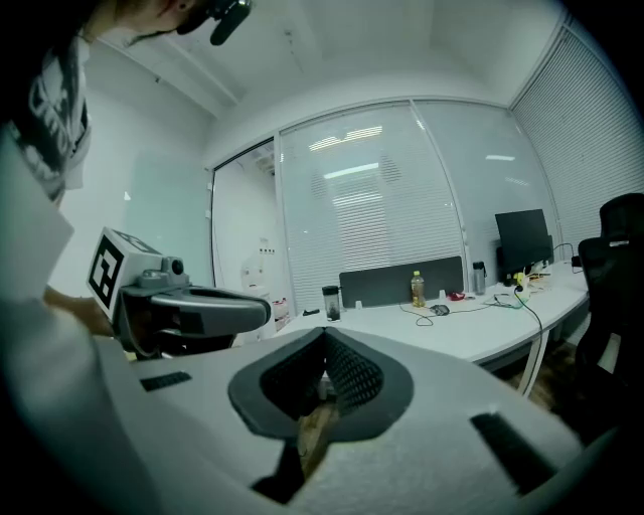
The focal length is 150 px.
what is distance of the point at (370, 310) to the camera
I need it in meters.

0.876 m

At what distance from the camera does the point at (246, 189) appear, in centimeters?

237.2 cm

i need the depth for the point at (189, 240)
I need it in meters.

1.198 m

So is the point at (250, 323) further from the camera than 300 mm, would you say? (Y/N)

N

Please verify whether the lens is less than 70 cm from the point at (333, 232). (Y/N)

N

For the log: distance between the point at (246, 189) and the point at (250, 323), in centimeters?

284.5 cm

